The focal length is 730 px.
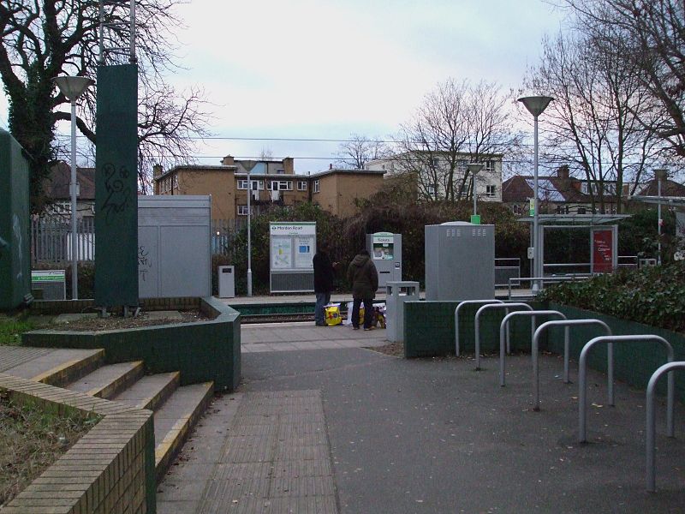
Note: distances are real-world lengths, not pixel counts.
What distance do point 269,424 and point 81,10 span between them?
2056 cm

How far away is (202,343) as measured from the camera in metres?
8.83

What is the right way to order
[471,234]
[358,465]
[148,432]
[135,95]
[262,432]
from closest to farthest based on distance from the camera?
[148,432]
[358,465]
[262,432]
[135,95]
[471,234]

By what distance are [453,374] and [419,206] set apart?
2145cm

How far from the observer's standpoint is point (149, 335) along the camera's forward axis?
8500 millimetres

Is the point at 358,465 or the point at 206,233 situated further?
the point at 206,233

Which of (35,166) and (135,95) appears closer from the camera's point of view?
(135,95)

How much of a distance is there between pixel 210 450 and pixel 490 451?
244 centimetres

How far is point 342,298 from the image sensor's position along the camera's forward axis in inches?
1003

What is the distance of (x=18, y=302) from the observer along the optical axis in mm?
12023

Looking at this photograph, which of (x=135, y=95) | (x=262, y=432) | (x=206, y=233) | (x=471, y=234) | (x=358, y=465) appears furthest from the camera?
(x=206, y=233)

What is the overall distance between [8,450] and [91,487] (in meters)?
1.01

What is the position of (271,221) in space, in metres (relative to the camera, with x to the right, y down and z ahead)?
(-2.71, -1.34, 27.67)

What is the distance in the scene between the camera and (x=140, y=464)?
4035 millimetres

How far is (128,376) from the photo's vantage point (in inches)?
298

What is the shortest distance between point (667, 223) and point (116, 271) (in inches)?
1010

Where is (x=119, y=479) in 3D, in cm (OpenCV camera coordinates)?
(-107, 106, 350)

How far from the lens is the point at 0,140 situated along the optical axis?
11289 millimetres

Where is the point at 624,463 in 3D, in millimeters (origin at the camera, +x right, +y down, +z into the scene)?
(2241, 1643, 5809)

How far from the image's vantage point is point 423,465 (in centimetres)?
589

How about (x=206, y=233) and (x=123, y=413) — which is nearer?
(x=123, y=413)

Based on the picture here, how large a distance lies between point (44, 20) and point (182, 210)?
1053 centimetres

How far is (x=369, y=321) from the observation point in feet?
52.1
